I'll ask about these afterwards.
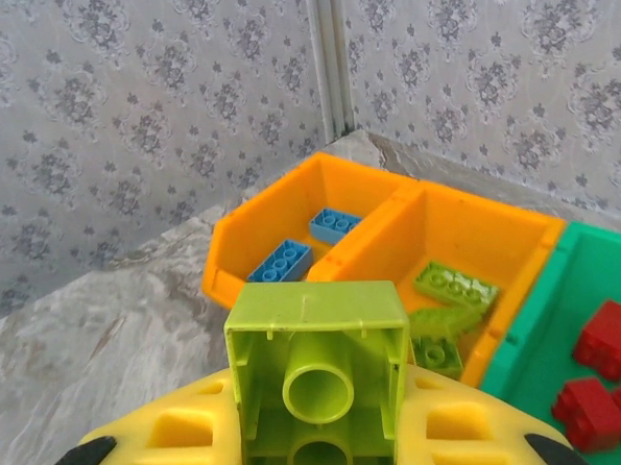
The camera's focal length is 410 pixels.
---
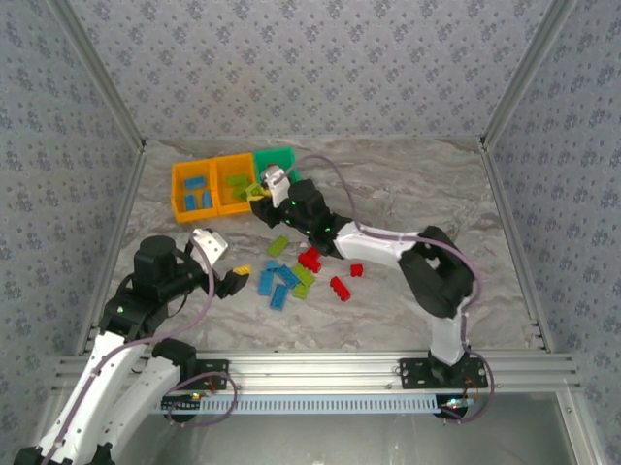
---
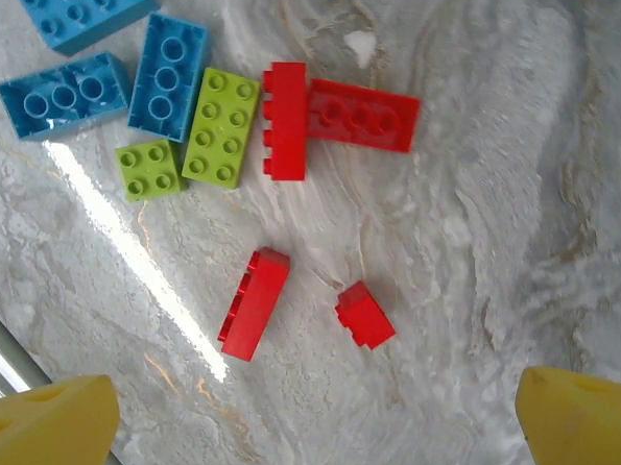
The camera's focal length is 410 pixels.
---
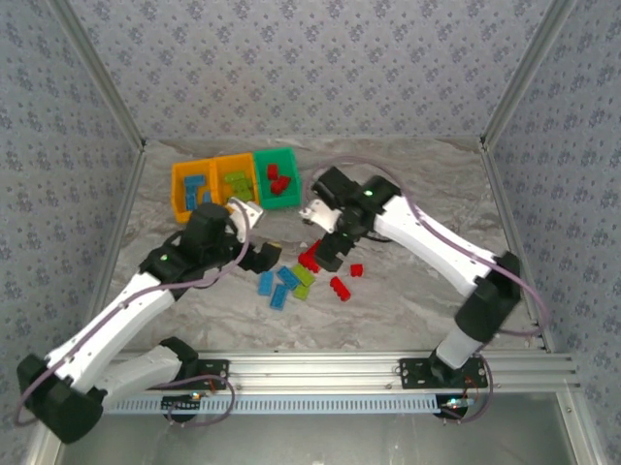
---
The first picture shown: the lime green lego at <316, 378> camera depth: 8.0 cm
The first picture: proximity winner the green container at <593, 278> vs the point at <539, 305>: The point at <539, 305>
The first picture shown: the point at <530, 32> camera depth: 39.8 cm
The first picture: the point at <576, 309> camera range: 30.6 cm
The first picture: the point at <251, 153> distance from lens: 62.0 cm
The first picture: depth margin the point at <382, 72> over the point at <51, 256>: 7.7 cm
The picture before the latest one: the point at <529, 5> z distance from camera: 25.0 cm
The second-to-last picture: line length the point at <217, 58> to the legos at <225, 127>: 4.7 cm
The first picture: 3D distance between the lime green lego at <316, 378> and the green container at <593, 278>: 29.2 cm
